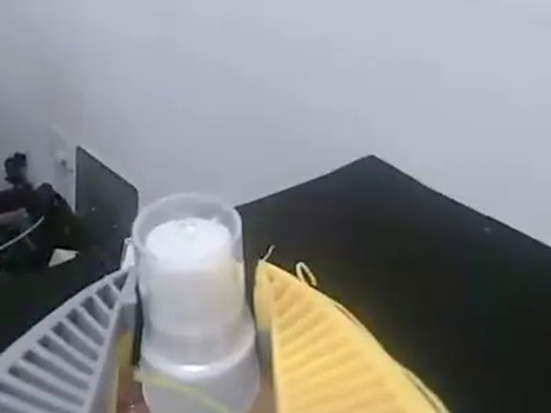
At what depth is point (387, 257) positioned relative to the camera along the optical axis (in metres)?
0.65

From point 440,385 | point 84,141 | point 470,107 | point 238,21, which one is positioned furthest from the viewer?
point 84,141

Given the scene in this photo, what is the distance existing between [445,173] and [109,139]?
0.71 meters

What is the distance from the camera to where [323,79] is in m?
0.80

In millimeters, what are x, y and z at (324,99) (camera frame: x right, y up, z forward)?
(63, 137, 806)

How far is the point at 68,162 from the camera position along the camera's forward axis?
1.32 meters

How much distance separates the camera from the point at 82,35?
45.41 inches

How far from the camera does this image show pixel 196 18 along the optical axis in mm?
926

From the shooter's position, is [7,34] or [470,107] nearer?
[470,107]

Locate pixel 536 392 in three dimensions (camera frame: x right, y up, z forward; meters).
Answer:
(0.201, -0.144, 0.520)

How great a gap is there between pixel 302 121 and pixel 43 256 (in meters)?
0.75

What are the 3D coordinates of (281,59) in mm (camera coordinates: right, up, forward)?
(9, 198, 836)

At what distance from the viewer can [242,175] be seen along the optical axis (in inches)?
37.89

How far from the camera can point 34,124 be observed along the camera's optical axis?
1.39m

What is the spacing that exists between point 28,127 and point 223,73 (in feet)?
2.31

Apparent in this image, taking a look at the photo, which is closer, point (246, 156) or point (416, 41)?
point (416, 41)

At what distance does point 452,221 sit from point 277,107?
0.28 metres

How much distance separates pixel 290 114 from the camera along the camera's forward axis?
2.804 ft

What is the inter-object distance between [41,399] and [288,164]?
31.68 inches

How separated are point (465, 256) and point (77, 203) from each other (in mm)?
925

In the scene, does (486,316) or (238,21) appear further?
(238,21)

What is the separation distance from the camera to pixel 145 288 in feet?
0.40

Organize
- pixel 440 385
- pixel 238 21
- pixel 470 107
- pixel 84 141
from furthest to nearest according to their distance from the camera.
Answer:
pixel 84 141 → pixel 238 21 → pixel 470 107 → pixel 440 385
